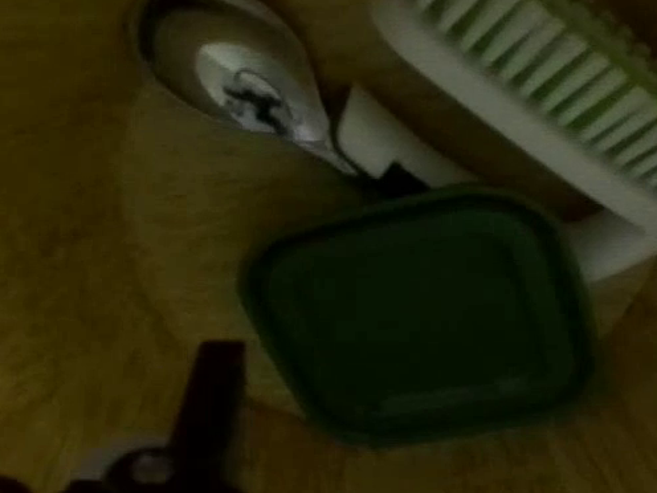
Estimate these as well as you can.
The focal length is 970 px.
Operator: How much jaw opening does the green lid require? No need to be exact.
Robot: For the green lid, the width is 0.09 m.
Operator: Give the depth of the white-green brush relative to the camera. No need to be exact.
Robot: The camera is separated from the white-green brush by 0.22 m.
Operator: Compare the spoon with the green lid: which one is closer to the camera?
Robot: Between the spoon and the green lid, the lens is nearest to the spoon.
